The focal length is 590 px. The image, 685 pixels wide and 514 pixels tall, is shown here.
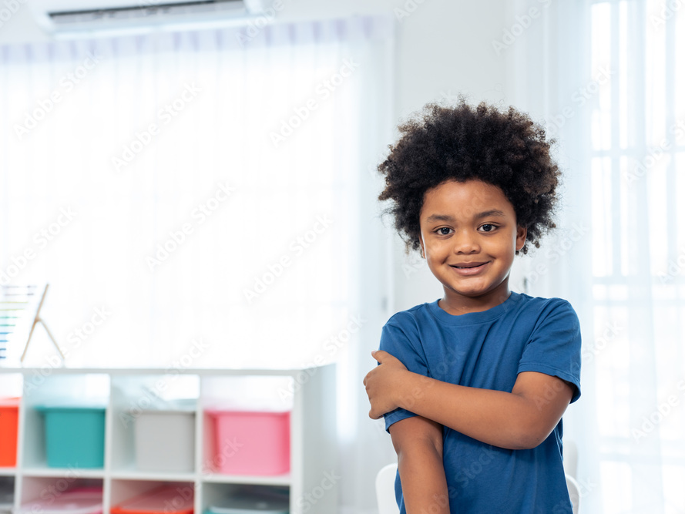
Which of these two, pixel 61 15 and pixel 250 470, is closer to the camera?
pixel 250 470

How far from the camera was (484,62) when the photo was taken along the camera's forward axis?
2480 millimetres

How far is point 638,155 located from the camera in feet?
7.26

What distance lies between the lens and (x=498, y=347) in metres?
0.85

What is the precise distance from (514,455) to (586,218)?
1659mm

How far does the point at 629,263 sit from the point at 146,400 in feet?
6.29

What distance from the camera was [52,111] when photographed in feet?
9.35

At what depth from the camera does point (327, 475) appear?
234 centimetres

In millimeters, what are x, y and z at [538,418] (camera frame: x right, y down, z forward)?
(254, 209, 757)

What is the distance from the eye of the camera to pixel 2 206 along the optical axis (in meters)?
2.86

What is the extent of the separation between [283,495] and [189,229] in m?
1.22

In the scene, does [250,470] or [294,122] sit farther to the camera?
[294,122]

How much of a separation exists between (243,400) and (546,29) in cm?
188

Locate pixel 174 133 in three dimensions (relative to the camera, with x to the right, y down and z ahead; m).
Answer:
(-0.77, -0.57, 2.73)

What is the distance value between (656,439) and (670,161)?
1034 millimetres

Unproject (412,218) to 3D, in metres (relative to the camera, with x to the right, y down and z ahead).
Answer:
(0.12, -0.07, 1.03)

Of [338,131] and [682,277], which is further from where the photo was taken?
[338,131]

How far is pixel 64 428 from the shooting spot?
2233 mm

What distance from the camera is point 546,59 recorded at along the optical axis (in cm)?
232

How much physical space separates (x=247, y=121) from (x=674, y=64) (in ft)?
5.72

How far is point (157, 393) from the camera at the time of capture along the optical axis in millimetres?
2352
